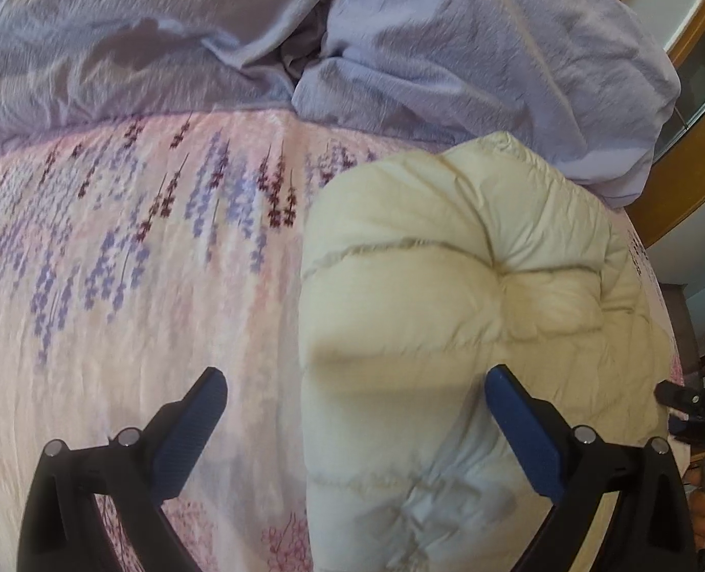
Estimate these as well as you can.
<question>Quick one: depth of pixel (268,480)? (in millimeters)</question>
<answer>144 millimeters</answer>
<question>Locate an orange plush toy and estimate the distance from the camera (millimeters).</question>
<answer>I can't spot any orange plush toy.</answer>
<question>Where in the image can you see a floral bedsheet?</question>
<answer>(118,267)</answer>
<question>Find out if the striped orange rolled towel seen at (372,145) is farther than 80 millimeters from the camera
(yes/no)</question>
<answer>I don't see a striped orange rolled towel.</answer>
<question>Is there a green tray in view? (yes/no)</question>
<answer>no</answer>
